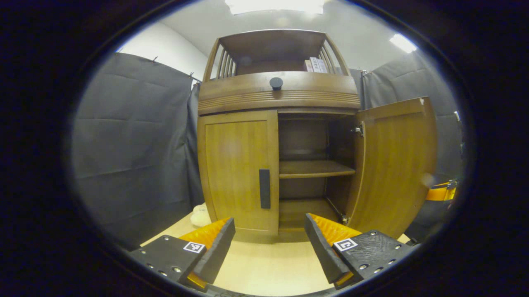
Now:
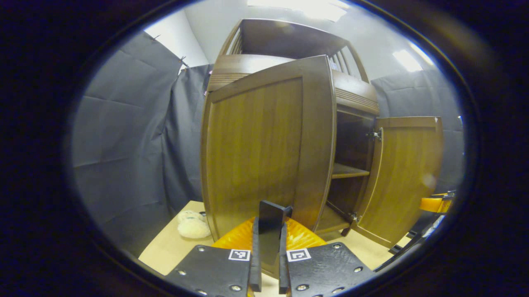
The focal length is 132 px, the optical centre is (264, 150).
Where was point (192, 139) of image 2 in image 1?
hidden
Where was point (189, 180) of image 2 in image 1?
hidden
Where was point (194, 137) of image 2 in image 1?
hidden
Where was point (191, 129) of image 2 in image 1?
hidden
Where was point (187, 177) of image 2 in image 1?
hidden
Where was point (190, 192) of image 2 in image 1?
hidden
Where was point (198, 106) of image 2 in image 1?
hidden
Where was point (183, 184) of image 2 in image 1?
hidden
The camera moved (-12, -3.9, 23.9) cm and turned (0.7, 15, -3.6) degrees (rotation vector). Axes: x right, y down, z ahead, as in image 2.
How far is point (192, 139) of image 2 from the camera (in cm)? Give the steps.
In image 1: hidden, so can't triangulate
Depth ≈ 75.1 cm
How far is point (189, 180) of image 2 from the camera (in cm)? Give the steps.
In image 1: hidden, so can't triangulate
Depth ≈ 74.3 cm
